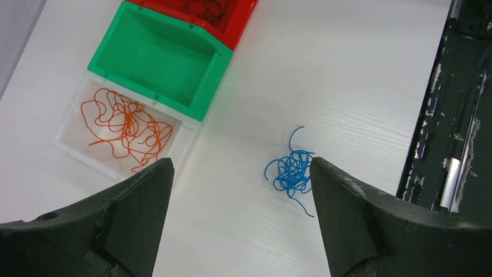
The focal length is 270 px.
Measured left/right from the fingertips, the red bin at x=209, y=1 sits 55 mm left.
Measured left/right from the fingertips, the green box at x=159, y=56 sits 142 mm left.
Moving straight along its axis, the tool tip reaches the level of the green box after 313 mm.
The forward offset of the red bin from the gripper's fingertips along the gripper's pointing direction is 385 mm.
